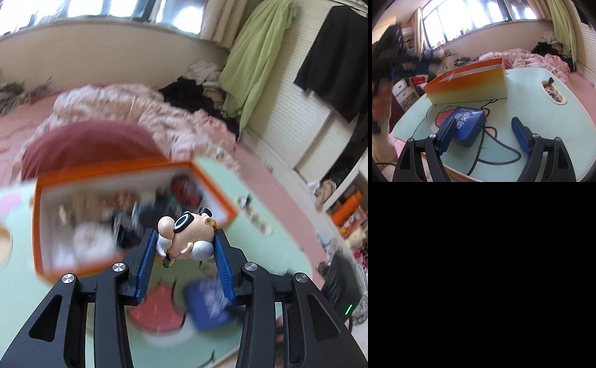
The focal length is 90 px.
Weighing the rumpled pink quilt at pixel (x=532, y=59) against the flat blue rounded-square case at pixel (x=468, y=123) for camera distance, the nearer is the flat blue rounded-square case.
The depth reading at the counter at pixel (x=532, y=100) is 13.1 cm.
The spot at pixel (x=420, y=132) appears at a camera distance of 12.9 cm.
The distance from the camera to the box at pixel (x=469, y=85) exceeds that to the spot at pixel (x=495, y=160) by 8.4 cm.
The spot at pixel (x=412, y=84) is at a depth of 109.7 cm.
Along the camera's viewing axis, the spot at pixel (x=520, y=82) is 19.2 cm out.
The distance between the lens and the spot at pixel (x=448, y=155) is 8.5 cm.
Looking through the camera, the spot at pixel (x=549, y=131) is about 7.7 cm away.
